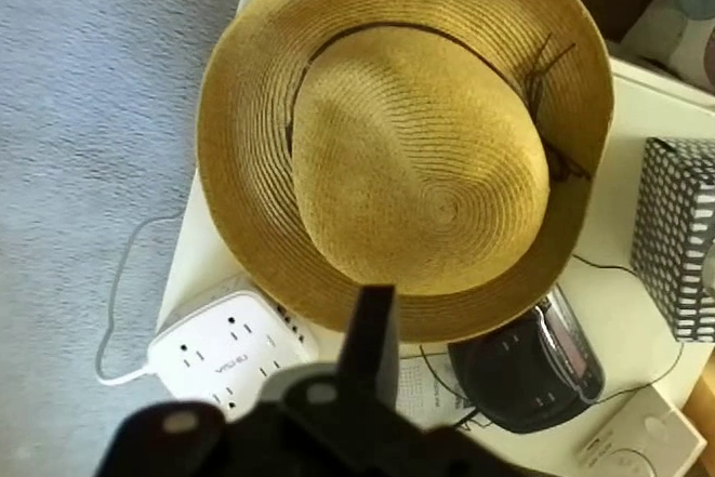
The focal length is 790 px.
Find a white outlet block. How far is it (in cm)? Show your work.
Pixel: (235, 347)
Edges: (169, 391), (281, 306)
Apparent size = √((281 - 169)² + (391 - 306)²) = 141 px
Actual size ≈ 11.8 cm
Depth = focal length · actual size / apparent size = 790 · 11.8 / 141 = 66.1 cm
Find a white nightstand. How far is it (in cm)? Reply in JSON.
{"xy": [623, 100], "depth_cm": 61.1}
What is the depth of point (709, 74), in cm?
97.0
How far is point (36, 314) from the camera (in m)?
1.41
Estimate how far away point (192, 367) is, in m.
0.64
